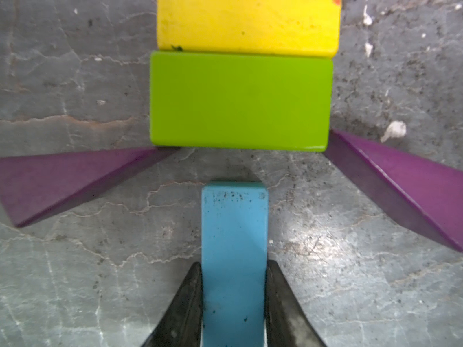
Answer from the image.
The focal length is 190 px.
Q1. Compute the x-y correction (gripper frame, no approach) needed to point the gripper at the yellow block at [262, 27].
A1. Right 1 centimetre, up 10 centimetres.

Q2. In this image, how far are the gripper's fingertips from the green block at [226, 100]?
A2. 8 centimetres.

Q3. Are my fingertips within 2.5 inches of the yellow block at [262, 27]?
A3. no

